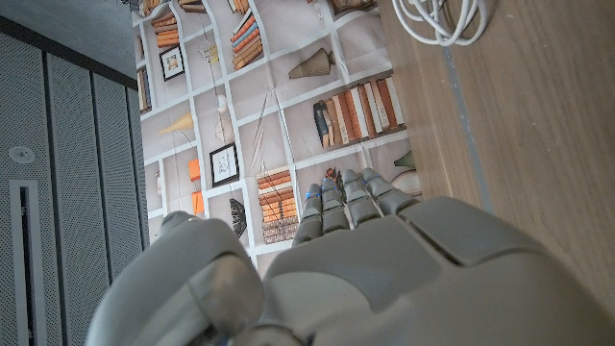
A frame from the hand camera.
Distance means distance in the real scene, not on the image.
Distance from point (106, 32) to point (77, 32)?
12.4cm

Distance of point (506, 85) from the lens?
19.1cm

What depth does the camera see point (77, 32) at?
112.1cm

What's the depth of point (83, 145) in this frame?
115.9cm

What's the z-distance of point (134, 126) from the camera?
143.9cm

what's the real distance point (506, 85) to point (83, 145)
168.0cm

